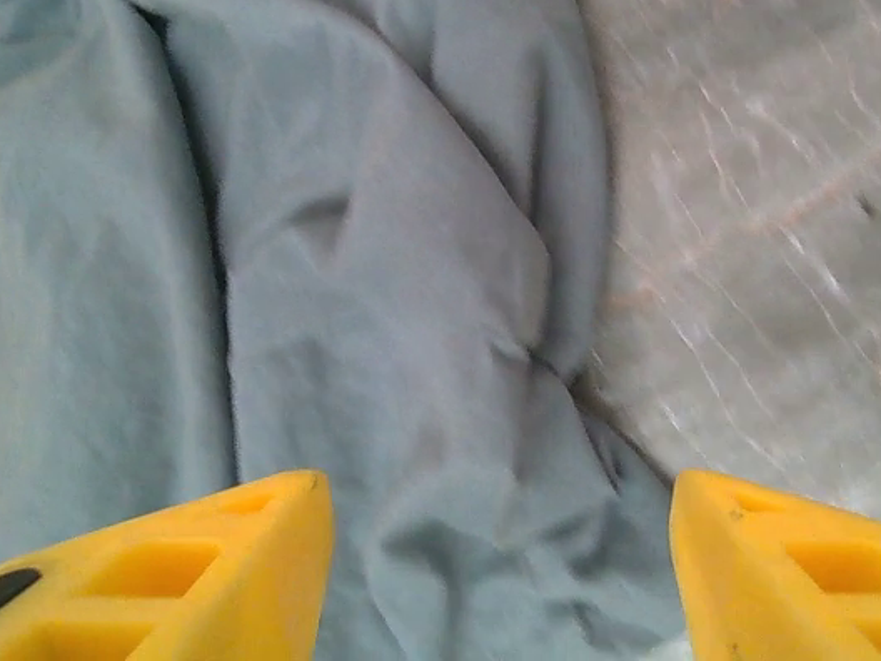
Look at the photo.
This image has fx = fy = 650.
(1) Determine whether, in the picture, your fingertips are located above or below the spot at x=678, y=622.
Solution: The fingertips appear above the spot at x=678, y=622 in the picture.
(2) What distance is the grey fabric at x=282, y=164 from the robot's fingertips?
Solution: The separation between the fingertips and the grey fabric at x=282, y=164 measures 23.4 cm.
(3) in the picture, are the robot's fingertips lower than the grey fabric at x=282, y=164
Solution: Yes.
